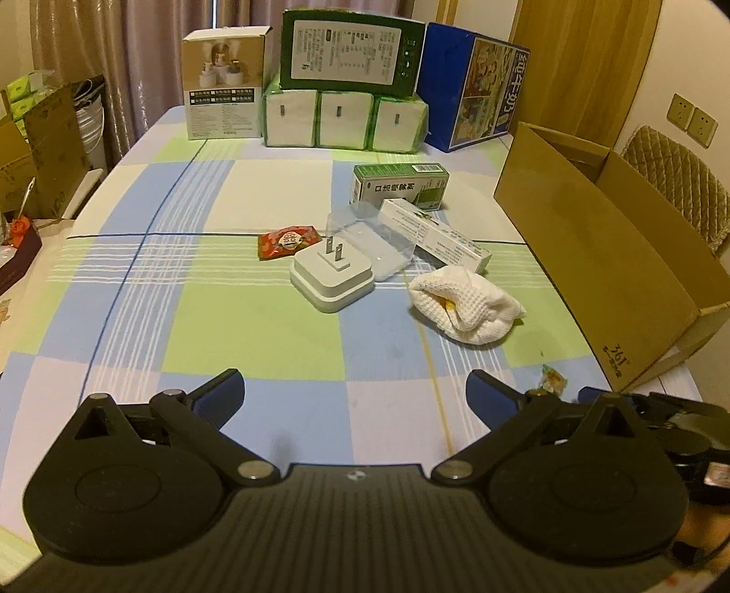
**Edge to edge, how wide is the white knitted cloth? A rough figure will do. Answer in a sentence.**
It measures about 58 millimetres.

**Report the point-to-point distance between the small red packet located at column 285, row 241 and the cardboard box located at column 644, row 289. A rough figure will do. Tell me briefly.**
Just about 357 millimetres.

